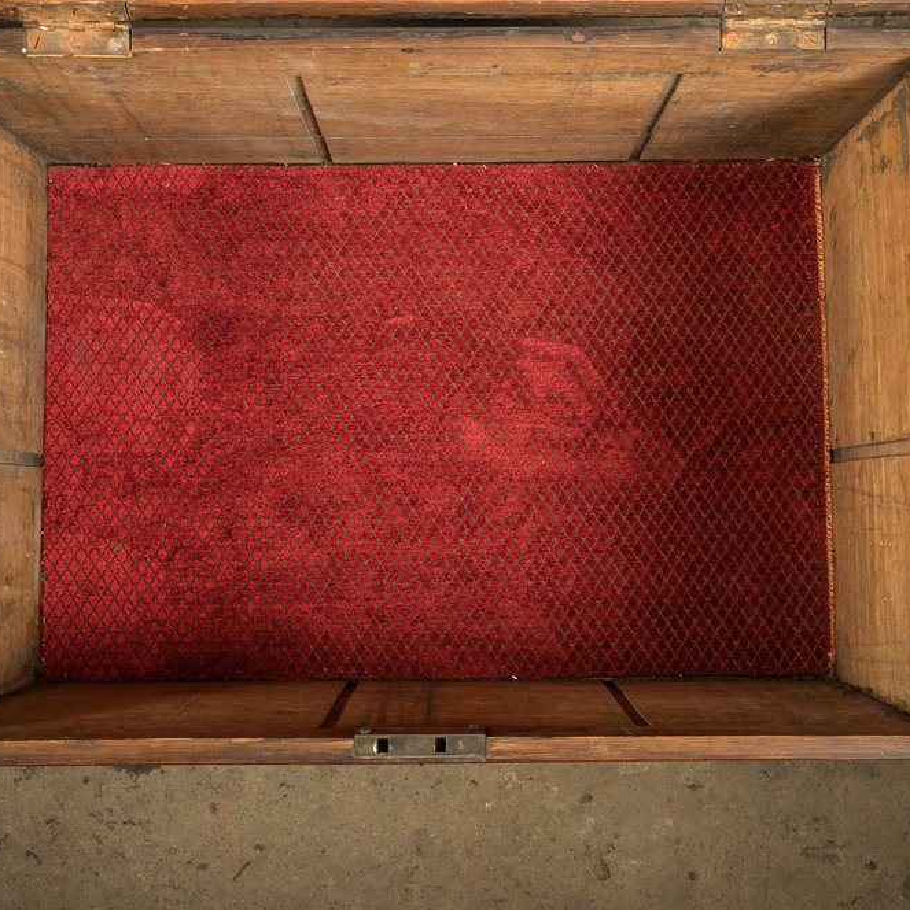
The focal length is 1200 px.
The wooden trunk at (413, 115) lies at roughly 112.8cm from the camera.
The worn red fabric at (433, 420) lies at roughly 121.2cm from the camera.
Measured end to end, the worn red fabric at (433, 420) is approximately 77.8cm.
